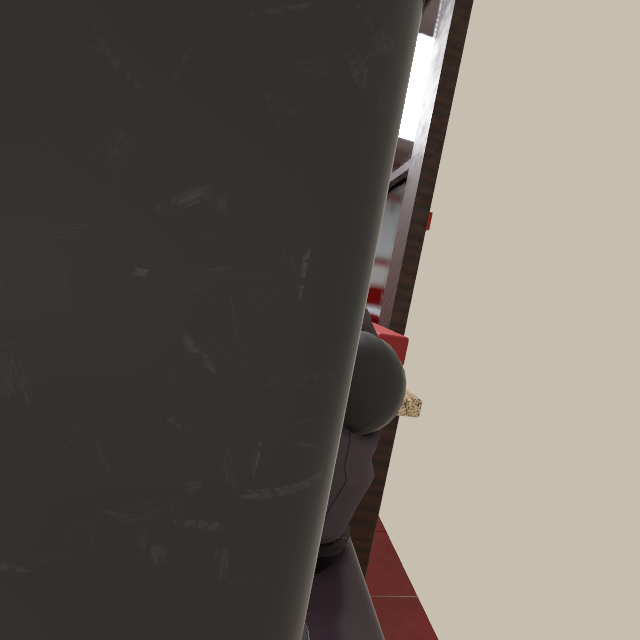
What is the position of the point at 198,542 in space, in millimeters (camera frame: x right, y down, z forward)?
(-36, 66, 102)

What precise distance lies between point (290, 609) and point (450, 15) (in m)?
1.761

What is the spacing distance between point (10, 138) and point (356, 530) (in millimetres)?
1303

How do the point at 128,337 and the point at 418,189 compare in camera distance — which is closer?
the point at 128,337

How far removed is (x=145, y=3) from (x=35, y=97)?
0.034 meters

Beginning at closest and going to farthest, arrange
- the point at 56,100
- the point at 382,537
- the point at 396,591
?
the point at 56,100 < the point at 396,591 < the point at 382,537

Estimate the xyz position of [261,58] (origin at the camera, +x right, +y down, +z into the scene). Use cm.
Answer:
(-1.5, -6.7, 8.8)

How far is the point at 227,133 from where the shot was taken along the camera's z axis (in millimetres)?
89

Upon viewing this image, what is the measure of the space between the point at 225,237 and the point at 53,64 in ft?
0.178

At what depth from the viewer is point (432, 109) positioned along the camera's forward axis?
4.284 ft

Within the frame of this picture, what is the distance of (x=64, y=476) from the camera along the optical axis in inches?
3.68

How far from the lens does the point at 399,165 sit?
1.657 meters

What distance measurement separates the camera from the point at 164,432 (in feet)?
0.316

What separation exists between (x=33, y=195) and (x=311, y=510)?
11.8 cm

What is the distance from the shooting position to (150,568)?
101 millimetres

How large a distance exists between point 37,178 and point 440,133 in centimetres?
150.1

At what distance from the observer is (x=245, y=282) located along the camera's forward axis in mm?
95

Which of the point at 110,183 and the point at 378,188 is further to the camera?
the point at 378,188

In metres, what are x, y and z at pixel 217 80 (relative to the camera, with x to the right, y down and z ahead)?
(-0.026, -0.060, 0.087)

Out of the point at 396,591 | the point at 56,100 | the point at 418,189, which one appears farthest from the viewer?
the point at 396,591

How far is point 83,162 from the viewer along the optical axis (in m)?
0.085

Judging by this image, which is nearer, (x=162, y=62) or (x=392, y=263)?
(x=162, y=62)

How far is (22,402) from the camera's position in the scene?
0.089m
